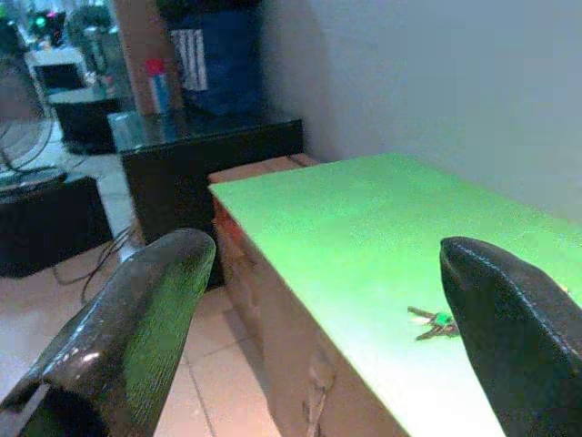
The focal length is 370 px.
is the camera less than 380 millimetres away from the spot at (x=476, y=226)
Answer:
No
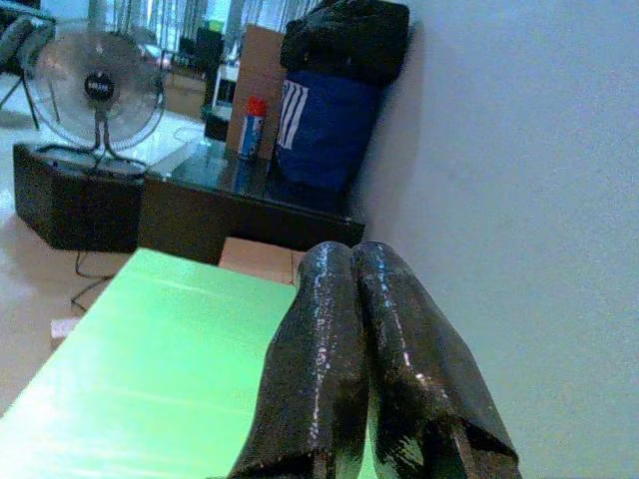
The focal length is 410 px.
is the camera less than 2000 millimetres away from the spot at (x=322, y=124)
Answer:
Yes
